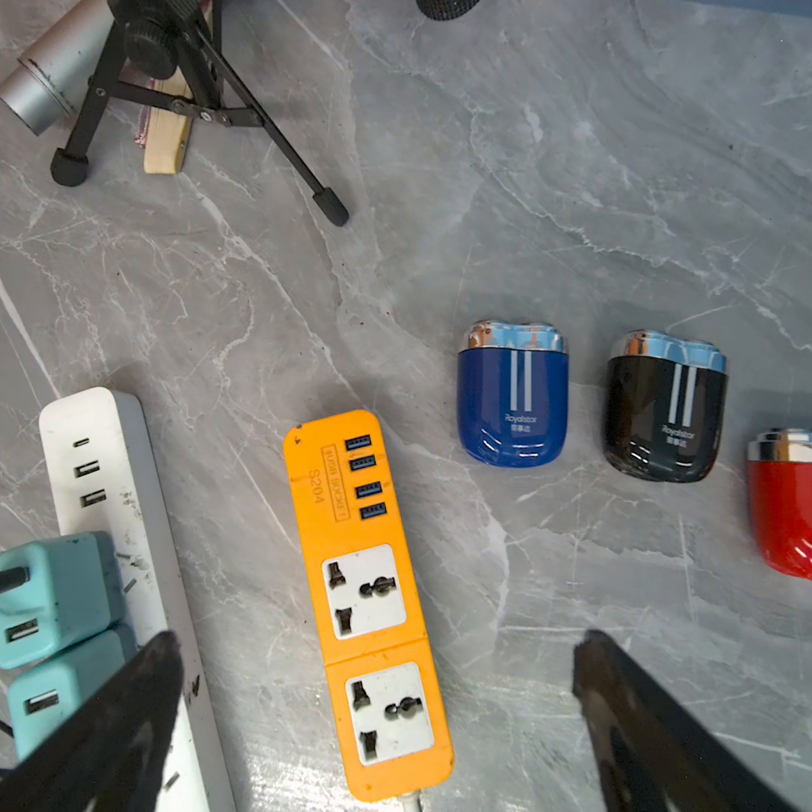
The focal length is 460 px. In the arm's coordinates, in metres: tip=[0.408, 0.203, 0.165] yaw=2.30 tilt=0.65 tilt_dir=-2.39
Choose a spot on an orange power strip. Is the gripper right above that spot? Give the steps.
Orange power strip: pixel (361, 597)
Where the gripper would land: (386, 565)
Offset right in the picture ≈ -0.011 m
Offset up in the picture ≈ -0.013 m
Picture right, in the arm's axes = (cos(yaw), sin(yaw)) = (cos(2.30), sin(2.30)) = (-0.666, 0.746)
Picture up, in the arm's axes = (-sin(yaw), cos(yaw)) = (-0.746, -0.666)
Move = offset right * picture right + offset up * picture up = -0.011 * (-0.666, 0.746) + (-0.013) * (-0.746, -0.666) = (0.017, 0.000) m
Target = tip + move = (0.408, 0.203) + (0.017, 0.000) = (0.425, 0.203) m
Length of the move = sqrt(0.017^2 + 0.000^2) = 0.017 m
Lined up (within 0.02 m)? 0.017 < 0.02, so yes
